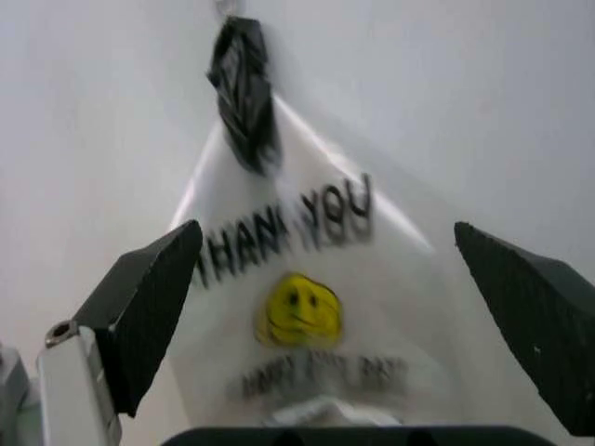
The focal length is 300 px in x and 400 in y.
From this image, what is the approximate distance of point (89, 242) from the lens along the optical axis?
0.502m

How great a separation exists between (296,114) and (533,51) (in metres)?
0.213

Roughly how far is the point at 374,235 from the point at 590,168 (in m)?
0.191

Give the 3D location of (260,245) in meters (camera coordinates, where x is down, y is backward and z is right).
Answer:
(0.018, -0.361, -0.039)

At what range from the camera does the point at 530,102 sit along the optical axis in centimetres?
26.3

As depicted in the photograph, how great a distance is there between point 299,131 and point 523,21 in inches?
8.05

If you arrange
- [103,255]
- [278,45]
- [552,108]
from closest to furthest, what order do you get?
[552,108]
[278,45]
[103,255]

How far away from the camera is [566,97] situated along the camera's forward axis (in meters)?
0.255

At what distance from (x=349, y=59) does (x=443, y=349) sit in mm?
230

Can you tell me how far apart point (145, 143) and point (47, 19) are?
0.610 ft

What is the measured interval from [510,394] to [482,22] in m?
0.295

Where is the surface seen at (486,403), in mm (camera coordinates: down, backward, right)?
(154, -345, 223)

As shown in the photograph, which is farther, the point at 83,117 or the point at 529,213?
the point at 83,117

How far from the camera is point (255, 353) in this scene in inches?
15.05

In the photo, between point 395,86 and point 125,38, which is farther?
point 125,38

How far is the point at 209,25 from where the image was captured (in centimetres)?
34.2

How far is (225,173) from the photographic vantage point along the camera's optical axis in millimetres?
346

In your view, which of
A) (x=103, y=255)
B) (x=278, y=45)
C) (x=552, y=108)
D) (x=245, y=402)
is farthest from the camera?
(x=103, y=255)

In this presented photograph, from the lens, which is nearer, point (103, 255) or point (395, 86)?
point (395, 86)

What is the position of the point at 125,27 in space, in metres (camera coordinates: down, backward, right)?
(-0.187, -0.377, -0.211)

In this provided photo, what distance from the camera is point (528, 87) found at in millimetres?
261

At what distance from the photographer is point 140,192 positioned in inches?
17.24

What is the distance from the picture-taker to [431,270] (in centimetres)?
27.0
